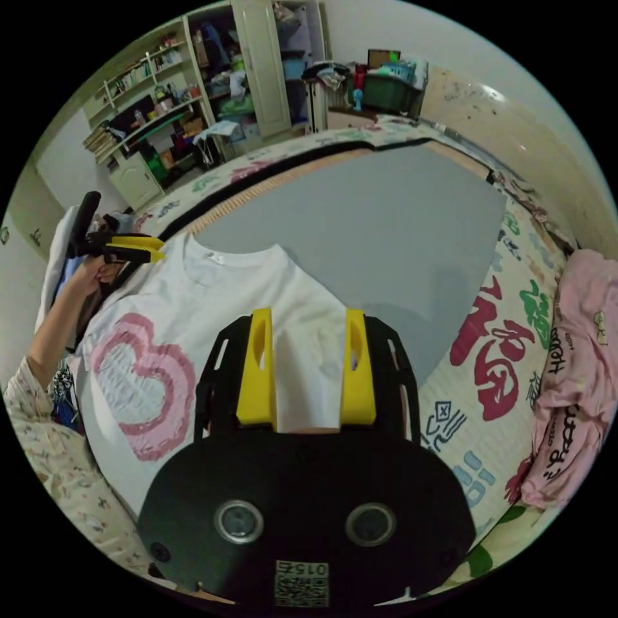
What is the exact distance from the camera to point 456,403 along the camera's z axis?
9.60 inches

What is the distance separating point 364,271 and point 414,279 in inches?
4.56

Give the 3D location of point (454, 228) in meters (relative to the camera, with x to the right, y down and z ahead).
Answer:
(0.460, -0.265, 0.404)

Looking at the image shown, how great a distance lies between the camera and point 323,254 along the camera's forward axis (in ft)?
1.226

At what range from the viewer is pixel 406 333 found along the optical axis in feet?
0.965

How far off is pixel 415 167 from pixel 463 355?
837 millimetres

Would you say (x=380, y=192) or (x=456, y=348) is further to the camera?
(x=380, y=192)

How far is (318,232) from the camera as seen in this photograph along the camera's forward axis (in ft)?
1.328

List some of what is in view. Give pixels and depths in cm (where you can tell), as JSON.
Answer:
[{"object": "white t-shirt", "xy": [212, 302]}, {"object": "grey mat", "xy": [385, 219], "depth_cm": 42.3}]

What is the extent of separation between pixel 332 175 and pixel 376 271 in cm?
45.2

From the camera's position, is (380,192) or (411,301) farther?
(380,192)

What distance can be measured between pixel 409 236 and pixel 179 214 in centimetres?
81.1

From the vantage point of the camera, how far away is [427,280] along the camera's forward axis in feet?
1.122

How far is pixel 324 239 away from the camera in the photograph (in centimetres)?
39.4

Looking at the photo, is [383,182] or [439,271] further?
[383,182]

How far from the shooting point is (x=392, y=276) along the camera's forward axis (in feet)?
1.134

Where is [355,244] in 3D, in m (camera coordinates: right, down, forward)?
(0.115, -0.160, 0.384)

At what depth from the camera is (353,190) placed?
48.4 cm
